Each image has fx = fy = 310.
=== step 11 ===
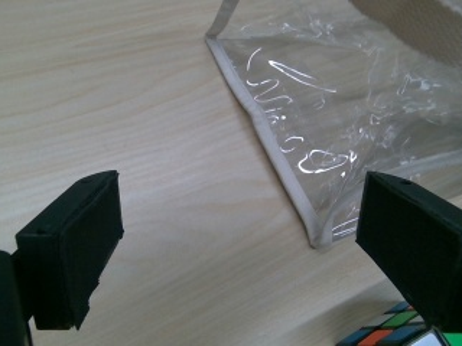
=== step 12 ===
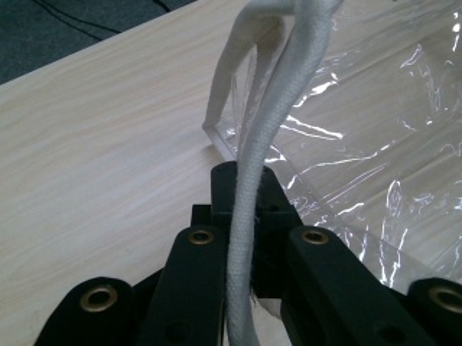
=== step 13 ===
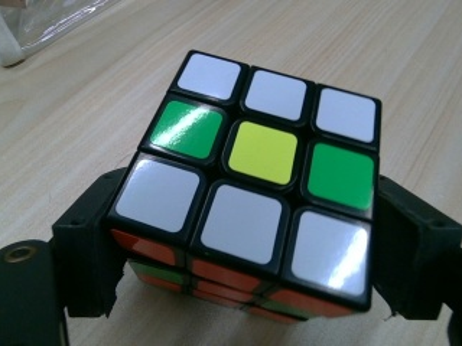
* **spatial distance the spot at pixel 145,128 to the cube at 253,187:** 9.3 cm.
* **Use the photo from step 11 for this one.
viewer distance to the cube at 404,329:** 17.0 cm.
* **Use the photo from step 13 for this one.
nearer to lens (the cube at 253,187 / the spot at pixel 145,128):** The cube at 253,187.
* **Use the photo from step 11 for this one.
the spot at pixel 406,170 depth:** 25.0 cm.
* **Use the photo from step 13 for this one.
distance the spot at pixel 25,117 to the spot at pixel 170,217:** 11.8 cm.
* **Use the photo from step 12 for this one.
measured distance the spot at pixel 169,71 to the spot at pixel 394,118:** 20.8 cm.
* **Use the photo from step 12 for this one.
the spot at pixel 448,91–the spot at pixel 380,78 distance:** 6.1 cm.
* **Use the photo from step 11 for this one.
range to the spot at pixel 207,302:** 17.8 cm.
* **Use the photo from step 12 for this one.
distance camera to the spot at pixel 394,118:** 28.2 cm.
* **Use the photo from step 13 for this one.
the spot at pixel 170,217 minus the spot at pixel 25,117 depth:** -7.7 cm.
